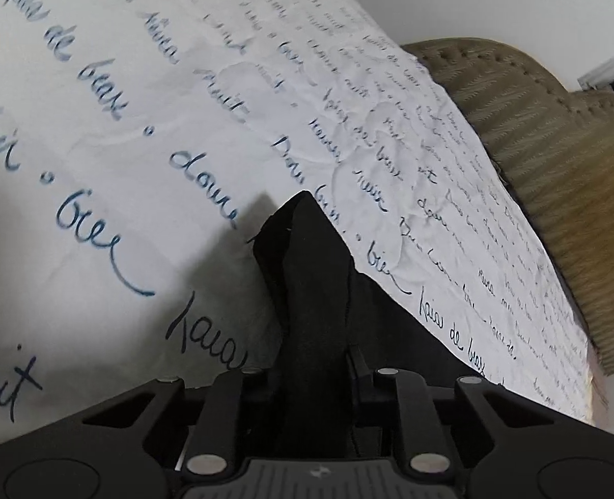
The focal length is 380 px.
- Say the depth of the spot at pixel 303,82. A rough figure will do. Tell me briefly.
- About 30 cm from the camera.
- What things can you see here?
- Black cloth, white sheet with writing, brownish padded panel, gripper
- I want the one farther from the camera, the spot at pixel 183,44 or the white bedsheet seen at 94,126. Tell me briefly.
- The spot at pixel 183,44 sits farther back.
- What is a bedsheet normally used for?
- It covers a mattress so that people have a clean, soft surface to sleep on.
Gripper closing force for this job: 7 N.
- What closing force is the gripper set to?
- 7 N
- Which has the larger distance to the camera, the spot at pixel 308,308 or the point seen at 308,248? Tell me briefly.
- It's the point seen at 308,248.
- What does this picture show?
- A gripper is holding up part of a black cloth over a white sheet covered in handwriting-style words, with a brownish padded panel behind it.
